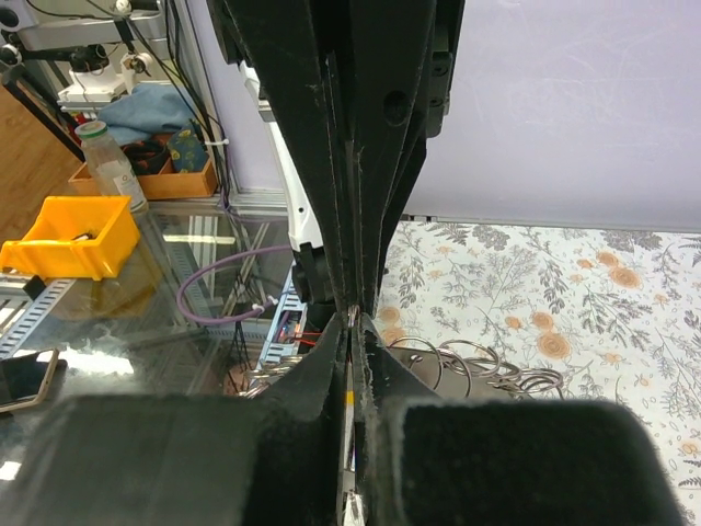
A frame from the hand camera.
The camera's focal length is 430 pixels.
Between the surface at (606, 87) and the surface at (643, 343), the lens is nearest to the surface at (643, 343).
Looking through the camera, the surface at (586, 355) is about 52.2 cm away.
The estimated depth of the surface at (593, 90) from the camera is 62.0 cm.
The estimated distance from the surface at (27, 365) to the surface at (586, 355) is 69.7 cm.
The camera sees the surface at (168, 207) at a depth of 80.5 cm.
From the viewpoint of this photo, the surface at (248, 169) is 79.4 cm away.
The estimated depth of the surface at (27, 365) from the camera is 53.5 cm.
